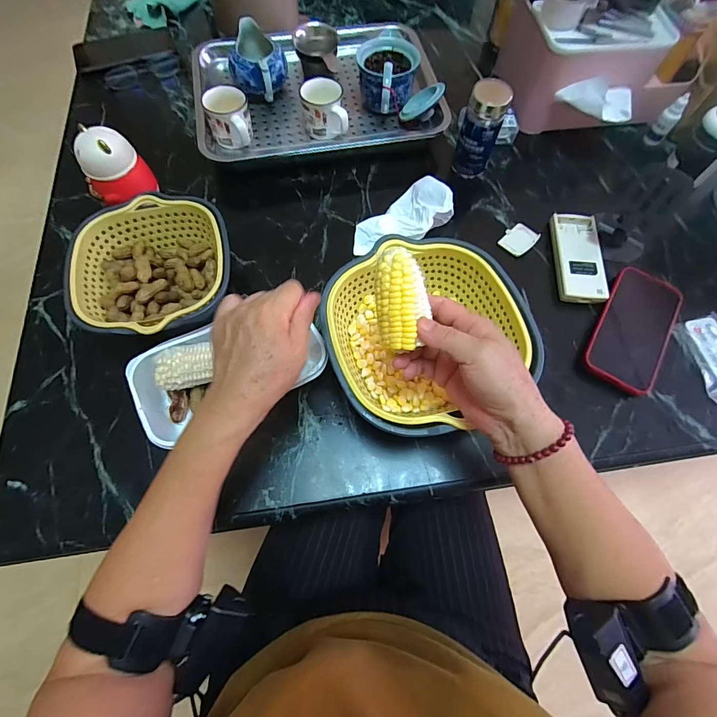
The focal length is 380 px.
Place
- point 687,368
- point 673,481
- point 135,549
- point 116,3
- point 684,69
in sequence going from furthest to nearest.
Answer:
point 673,481 → point 116,3 → point 684,69 → point 687,368 → point 135,549

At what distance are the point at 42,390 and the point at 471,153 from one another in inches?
23.81

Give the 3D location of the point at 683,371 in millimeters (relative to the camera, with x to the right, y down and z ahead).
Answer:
(381, 15, 442)

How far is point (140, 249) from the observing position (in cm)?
45.0

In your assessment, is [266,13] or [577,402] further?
[266,13]

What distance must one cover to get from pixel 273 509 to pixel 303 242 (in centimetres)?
33.3

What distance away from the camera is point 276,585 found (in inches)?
17.26

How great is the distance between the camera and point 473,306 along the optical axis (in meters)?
0.429

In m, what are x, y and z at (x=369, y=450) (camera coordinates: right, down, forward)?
(0.012, 0.098, 0.403)

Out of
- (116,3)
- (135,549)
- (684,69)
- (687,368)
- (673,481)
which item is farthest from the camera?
(673,481)

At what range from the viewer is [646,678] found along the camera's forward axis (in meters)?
0.257

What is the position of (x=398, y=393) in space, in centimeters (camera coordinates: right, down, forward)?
(4.2, 3.7, 40.1)

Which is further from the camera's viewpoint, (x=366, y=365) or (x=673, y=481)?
(x=673, y=481)

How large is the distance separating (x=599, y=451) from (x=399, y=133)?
0.494m

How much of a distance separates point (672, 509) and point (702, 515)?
0.084 metres

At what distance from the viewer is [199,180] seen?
54.5 centimetres

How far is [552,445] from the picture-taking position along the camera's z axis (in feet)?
0.904

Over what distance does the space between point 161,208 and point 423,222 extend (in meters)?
0.312

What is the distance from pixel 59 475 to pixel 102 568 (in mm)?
177

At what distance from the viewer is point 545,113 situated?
1.858ft

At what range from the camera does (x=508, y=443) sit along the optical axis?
294mm

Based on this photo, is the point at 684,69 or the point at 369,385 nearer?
the point at 369,385

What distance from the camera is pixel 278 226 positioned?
0.516 metres
